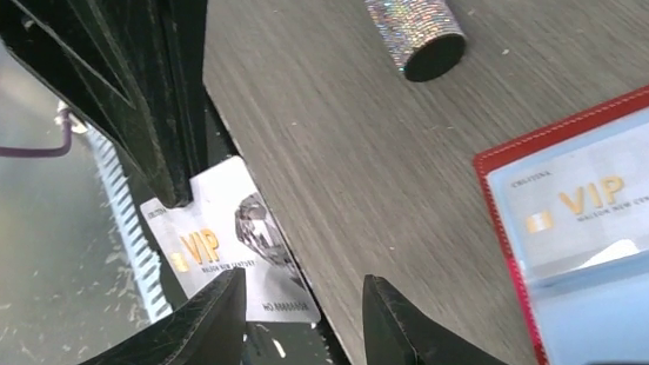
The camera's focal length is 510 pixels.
**Question:** If the glittery microphone slid straight toward the gripper, which way would it move across this image, left or right?
1) right
2) left
**Answer:** 2

**Question:** Suppose someone exchanges the positions of the glittery microphone and the pale credit card at [637, 192]; where would the glittery microphone sit relative to the pale credit card at [637, 192] in the photo, left or right?
1) right
2) left
**Answer:** 1

**Question:** Suppose a hand presses on the camera-view right side of the pale credit card at [637, 192] and shoves it sideways; will the pale credit card at [637, 192] go away from the gripper or toward the gripper?
1) away from the gripper
2) toward the gripper
**Answer:** 2

**Question:** If the photo is rotated 90 degrees clockwise, which ends up farther left: the glittery microphone or the pale credit card at [637, 192]?
1) the glittery microphone
2) the pale credit card
**Answer:** 2

